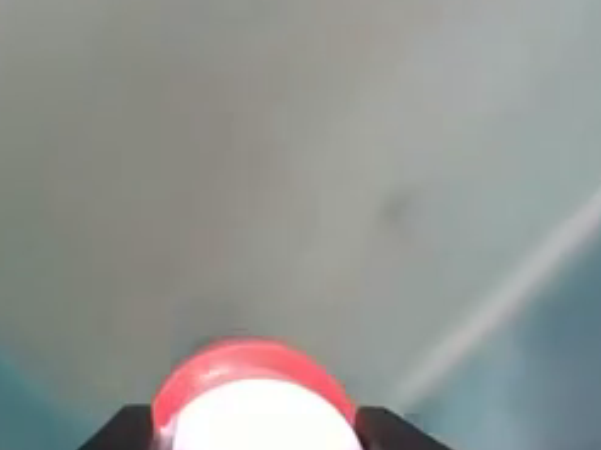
Has point (590,76) got more than 30 cm of space between it and the camera? Answer yes or no. Answer: no
Has point (543,373) got more than 30 cm of space between it and the camera? Answer yes or no. Answer: no
Has the tray floor at (366,88) got more than 30 cm of space between it and the camera? Answer yes or no. Answer: no
Has point (597,334) got more than 40 cm of space between it and the camera? Answer yes or no. Answer: no
Has point (120,397) got more than 10 cm of space between it and the camera? Answer yes or no. Answer: yes
Has point (52,181) got more than 40 cm of space between it and the camera? Answer yes or no. Answer: no
Let me know the depth of point (354,76). Measure in cm. Digits only. Answer: 20.9
Please report the distance between the lens and point (285,324). Measure in cm. Digits only. Answer: 21.9
